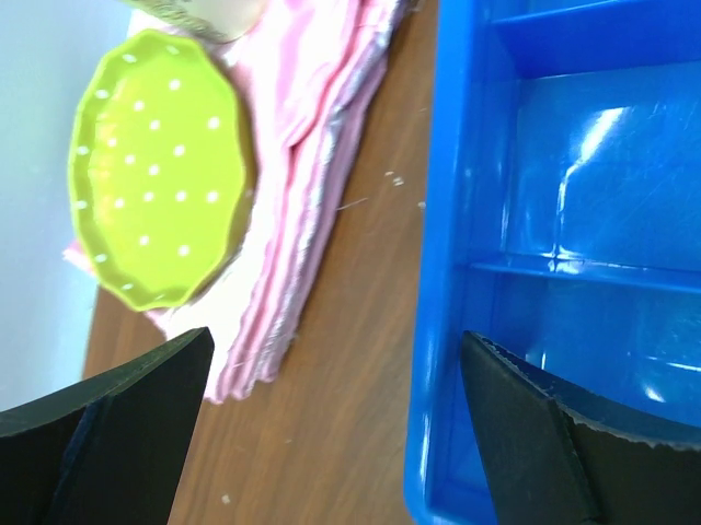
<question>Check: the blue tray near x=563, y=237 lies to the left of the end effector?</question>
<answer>No.</answer>
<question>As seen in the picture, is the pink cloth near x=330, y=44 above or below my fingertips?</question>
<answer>In the picture, the pink cloth near x=330, y=44 is above the fingertips.</answer>
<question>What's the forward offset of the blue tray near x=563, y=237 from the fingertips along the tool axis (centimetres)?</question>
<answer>About 5.1 cm.</answer>
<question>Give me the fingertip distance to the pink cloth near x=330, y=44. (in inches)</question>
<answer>I estimate 6.0 in.</answer>
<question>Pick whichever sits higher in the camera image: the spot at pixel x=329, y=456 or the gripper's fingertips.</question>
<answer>The gripper's fingertips are higher in the camera image.</answer>
